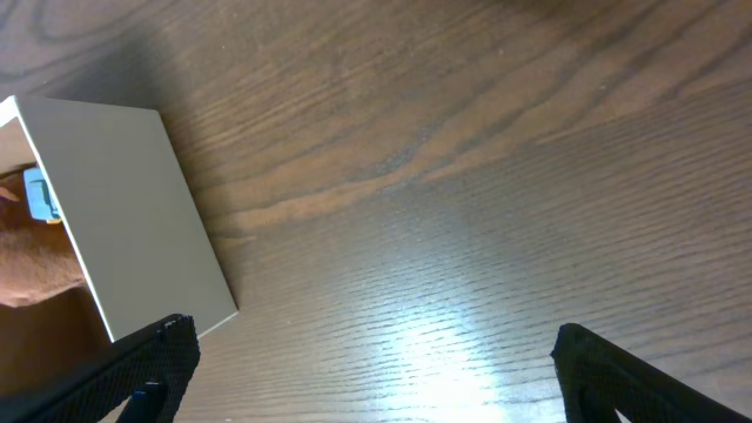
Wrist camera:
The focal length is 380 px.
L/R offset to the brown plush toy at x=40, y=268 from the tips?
left: 27.0 cm
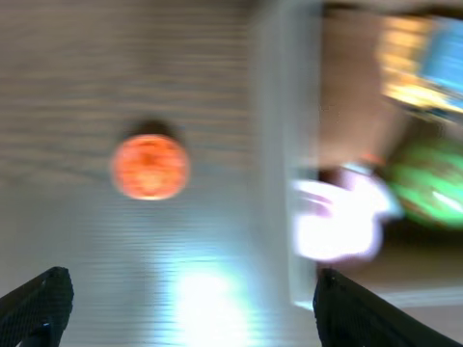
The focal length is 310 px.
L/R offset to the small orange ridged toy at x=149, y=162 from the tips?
left: 2.8 cm
